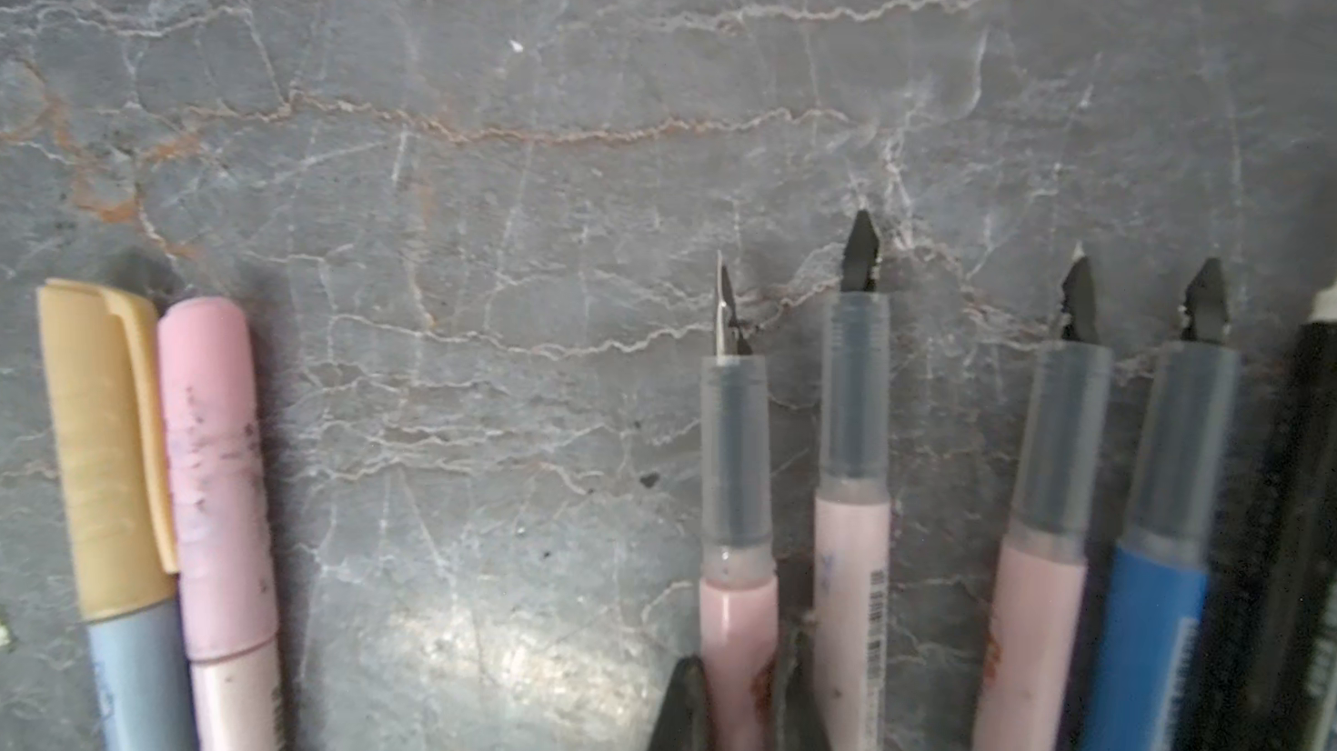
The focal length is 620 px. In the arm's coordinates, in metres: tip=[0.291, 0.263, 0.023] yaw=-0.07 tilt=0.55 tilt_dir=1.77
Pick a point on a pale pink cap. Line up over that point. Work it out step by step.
Pale pink cap: at (215, 472)
Spot straight below the gripper: (740, 662)
Offset right in the image ≈ -0.089 m
Offset up in the image ≈ 0.031 m
Image right, in the arm's axes = (cos(yaw), sin(yaw)) = (cos(-0.07), sin(-0.07)) = (0.998, -0.070)
Image up, in the arm's axes = (-sin(yaw), cos(yaw)) = (0.070, 0.998)
Move = offset right × image right + offset up × image up = -0.089 × (0.998, -0.070) + 0.031 × (0.070, 0.998) = (-0.087, 0.037) m
New position = tip + move = (0.291, 0.263) + (-0.087, 0.037) = (0.204, 0.300) m
Distance to move = √((-0.087)² + 0.037²) = 0.095 m
Lined up before the move (within 0.02 m)? 0.095 ≥ 0.02, so no
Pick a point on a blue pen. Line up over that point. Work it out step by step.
Blue pen: at (1153, 672)
Spot straight below the gripper: (740, 662)
Offset right in the image ≈ 0.061 m
Offset up in the image ≈ 0.006 m
Image right, in the arm's axes = (cos(yaw), sin(yaw)) = (cos(-0.07), sin(-0.07)) = (0.998, -0.070)
Image up, in the arm's axes = (-sin(yaw), cos(yaw)) = (0.070, 0.998)
Move = offset right × image right + offset up × image up = 0.061 × (0.998, -0.070) + 0.006 × (0.070, 0.998) = (0.061, 0.002) m
New position = tip + move = (0.291, 0.263) + (0.061, 0.002) = (0.352, 0.265) m
Distance to move = √(0.061² + 0.002²) = 0.061 m
Lined up before the move (within 0.02 m)? 0.061 ≥ 0.02, so no
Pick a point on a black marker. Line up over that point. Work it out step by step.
Black marker: at (1324, 576)
Spot straight below the gripper: (740, 662)
Offset right in the image ≈ 0.082 m
Offset up in the image ≈ 0.021 m
Image right, in the arm's axes = (cos(yaw), sin(yaw)) = (cos(-0.07), sin(-0.07)) = (0.998, -0.070)
Image up, in the arm's axes = (-sin(yaw), cos(yaw)) = (0.070, 0.998)
Move = offset right × image right + offset up × image up = 0.082 × (0.998, -0.070) + 0.021 × (0.070, 0.998) = (0.083, 0.015) m
New position = tip + move = (0.291, 0.263) + (0.083, 0.015) = (0.374, 0.278) m
Distance to move = √(0.083² + 0.015²) = 0.084 m
Lined up before the move (within 0.02 m)? 0.084 ≥ 0.02, so no
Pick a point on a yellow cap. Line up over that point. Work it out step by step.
Yellow cap: at (105, 445)
Spot straight below the gripper: (740, 662)
Offset right in the image ≈ -0.112 m
Offset up in the image ≈ 0.035 m
Image right, in the arm's axes = (cos(yaw), sin(yaw)) = (cos(-0.07), sin(-0.07)) = (0.998, -0.070)
Image up, in the arm's axes = (-sin(yaw), cos(yaw)) = (0.070, 0.998)
Move = offset right × image right + offset up × image up = -0.112 × (0.998, -0.070) + 0.035 × (0.070, 0.998) = (-0.109, 0.043) m
New position = tip + move = (0.291, 0.263) + (-0.109, 0.043) = (0.182, 0.306) m
Distance to move = √((-0.109)² + 0.043²) = 0.117 m
Lined up before the move (within 0.02 m)? 0.117 ≥ 0.02, so no
